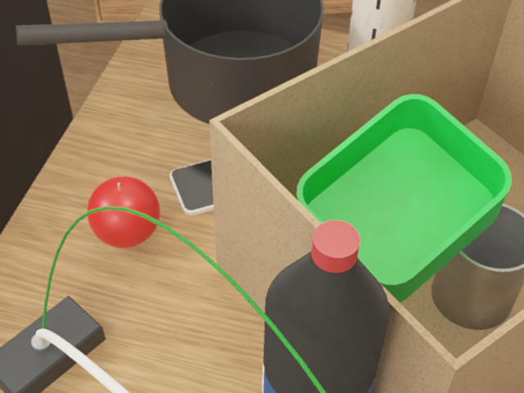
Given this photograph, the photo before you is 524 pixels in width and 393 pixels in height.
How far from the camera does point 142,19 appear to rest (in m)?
1.15

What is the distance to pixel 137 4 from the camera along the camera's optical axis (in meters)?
2.50

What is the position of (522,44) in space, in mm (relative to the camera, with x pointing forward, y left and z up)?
(907, -291, 169)

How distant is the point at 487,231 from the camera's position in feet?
2.73

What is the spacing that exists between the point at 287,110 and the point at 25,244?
13.37 inches

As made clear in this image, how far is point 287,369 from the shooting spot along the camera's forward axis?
0.57m

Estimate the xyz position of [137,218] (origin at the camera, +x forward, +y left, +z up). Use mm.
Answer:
(846, 130, -23)

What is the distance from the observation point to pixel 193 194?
933 mm

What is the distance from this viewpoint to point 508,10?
2.954 feet

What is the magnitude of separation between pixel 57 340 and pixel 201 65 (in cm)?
41.4

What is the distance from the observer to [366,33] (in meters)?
1.00

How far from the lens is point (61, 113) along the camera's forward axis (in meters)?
1.41

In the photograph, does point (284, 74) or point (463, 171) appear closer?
point (463, 171)

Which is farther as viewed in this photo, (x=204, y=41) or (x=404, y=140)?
(x=204, y=41)

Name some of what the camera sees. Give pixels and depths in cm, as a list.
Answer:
- pot (216,34): 112.7 cm
- bottle (325,318): 53.3 cm

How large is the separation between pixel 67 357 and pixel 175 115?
1.198 feet

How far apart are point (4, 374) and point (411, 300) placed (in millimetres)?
411

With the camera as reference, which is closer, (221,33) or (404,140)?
(404,140)
